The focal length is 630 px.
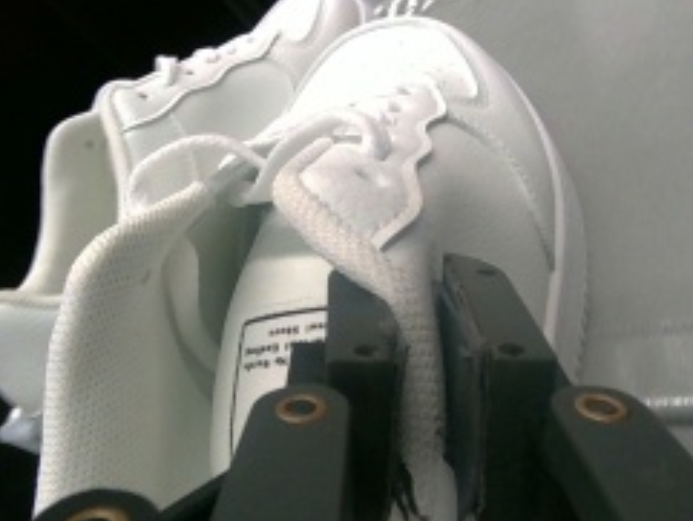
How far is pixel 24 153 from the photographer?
1228 millimetres

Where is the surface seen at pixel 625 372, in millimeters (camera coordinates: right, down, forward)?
(76, 30, 167)

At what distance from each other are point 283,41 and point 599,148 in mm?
157

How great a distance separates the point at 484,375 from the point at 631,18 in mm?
229

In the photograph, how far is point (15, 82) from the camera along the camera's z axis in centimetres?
121.7

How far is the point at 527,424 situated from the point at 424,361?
1.9 centimetres

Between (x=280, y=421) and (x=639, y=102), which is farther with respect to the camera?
(x=639, y=102)

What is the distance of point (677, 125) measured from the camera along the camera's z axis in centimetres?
20.9

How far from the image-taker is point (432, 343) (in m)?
0.091

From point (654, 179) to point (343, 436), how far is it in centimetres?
17.5

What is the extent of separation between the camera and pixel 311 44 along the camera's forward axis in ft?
0.990

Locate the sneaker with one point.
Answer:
(441, 142)

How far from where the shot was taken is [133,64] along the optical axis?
139.6cm

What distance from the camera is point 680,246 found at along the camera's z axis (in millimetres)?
181

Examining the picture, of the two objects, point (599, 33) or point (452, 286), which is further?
point (599, 33)

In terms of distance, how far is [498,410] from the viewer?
0.075m

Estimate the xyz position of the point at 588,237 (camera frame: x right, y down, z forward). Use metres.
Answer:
(0.079, -0.007, 0.201)
